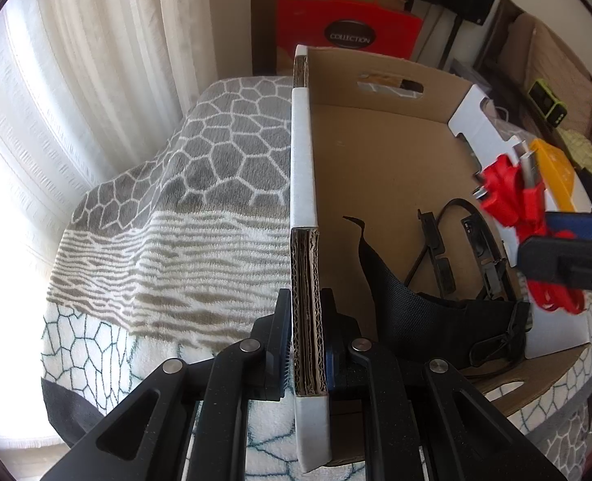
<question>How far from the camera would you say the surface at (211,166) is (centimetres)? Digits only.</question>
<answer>18.2</answer>
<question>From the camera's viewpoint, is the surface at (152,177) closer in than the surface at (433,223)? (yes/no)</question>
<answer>no</answer>
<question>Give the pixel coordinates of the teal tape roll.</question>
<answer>not in the image</answer>
